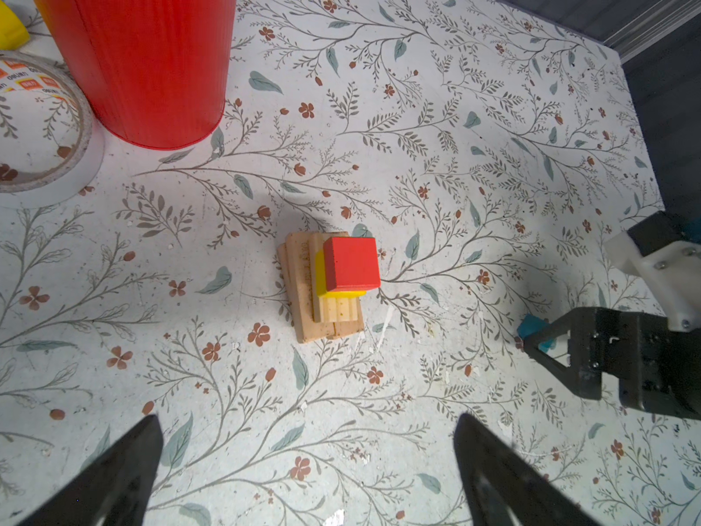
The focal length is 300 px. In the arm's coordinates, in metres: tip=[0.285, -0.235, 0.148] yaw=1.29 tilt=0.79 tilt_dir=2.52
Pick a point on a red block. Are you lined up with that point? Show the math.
Red block: at (352, 269)
Going straight down, the gripper lands at: (246, 387)
Offset right in the image ≈ 0.049 m
Offset up in the image ≈ 0.068 m
Image right, in the arm's axes = (cos(yaw), sin(yaw)) = (cos(1.29), sin(1.29)) = (0.277, 0.961)
Image up, in the arm's axes = (-sin(yaw), cos(yaw)) = (-0.961, 0.277)
Move = offset right × image right + offset up × image up = 0.049 × (0.277, 0.961) + 0.068 × (-0.961, 0.277) = (-0.052, 0.066) m
Target = tip + move = (0.285, -0.235) + (-0.052, 0.066) = (0.233, -0.169) m
Length of the move = √((-0.052)² + 0.066²) = 0.084 m
Lined up (within 0.02 m)? 0.084 ≥ 0.02, so no
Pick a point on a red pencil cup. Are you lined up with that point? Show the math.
Red pencil cup: at (145, 51)
Going straight down, the gripper lands at: (246, 387)
Offset right in the image ≈ -0.074 m
Offset up in the image ≈ 0.167 m
Image right, in the arm's axes = (cos(yaw), sin(yaw)) = (cos(1.29), sin(1.29)) = (0.277, 0.961)
Image up, in the arm's axes = (-sin(yaw), cos(yaw)) = (-0.961, 0.277)
Move = offset right × image right + offset up × image up = -0.074 × (0.277, 0.961) + 0.167 × (-0.961, 0.277) = (-0.181, -0.025) m
Target = tip + move = (0.285, -0.235) + (-0.181, -0.025) = (0.104, -0.260) m
Length of the move = √((-0.181)² + (-0.025)²) = 0.183 m
Lined up (within 0.02 m)? 0.183 ≥ 0.02, so no
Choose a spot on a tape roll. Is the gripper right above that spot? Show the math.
Tape roll: at (5, 130)
Going straight down, the gripper lands at: (246, 387)
Offset right in the image ≈ -0.171 m
Offset up in the image ≈ 0.161 m
Image right, in the arm's axes = (cos(yaw), sin(yaw)) = (cos(1.29), sin(1.29)) = (0.277, 0.961)
Image up, in the arm's axes = (-sin(yaw), cos(yaw)) = (-0.961, 0.277)
Move = offset right × image right + offset up × image up = -0.171 × (0.277, 0.961) + 0.161 × (-0.961, 0.277) = (-0.202, -0.120) m
Target = tip + move = (0.285, -0.235) + (-0.202, -0.120) = (0.083, -0.355) m
Length of the move = √((-0.202)² + (-0.120)²) = 0.235 m
Lined up (within 0.02 m)? 0.235 ≥ 0.02, so no
